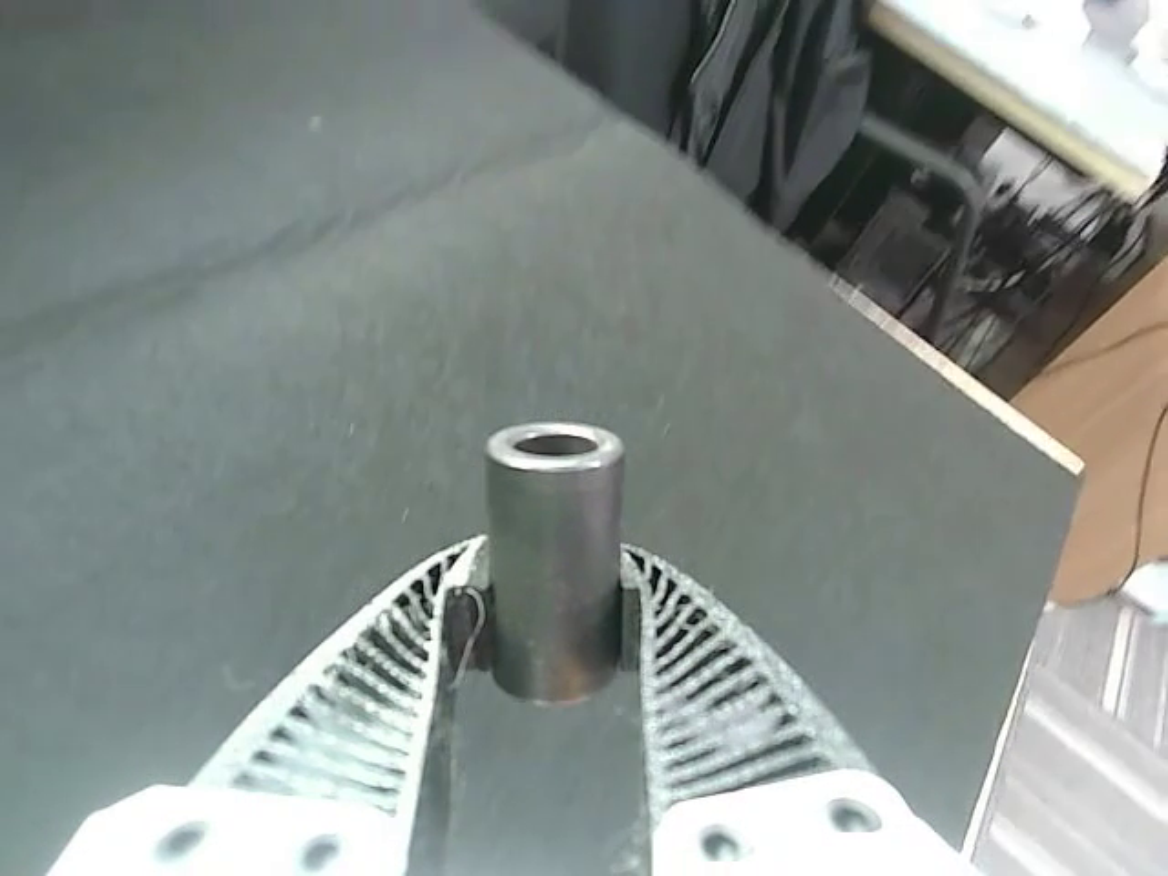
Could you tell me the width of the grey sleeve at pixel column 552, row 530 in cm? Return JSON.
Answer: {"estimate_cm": 1.9}
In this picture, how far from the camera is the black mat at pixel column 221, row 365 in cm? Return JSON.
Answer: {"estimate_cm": 27.1}
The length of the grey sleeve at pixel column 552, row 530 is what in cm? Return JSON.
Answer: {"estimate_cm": 4.2}
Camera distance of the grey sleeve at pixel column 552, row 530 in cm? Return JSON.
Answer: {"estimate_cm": 11.6}
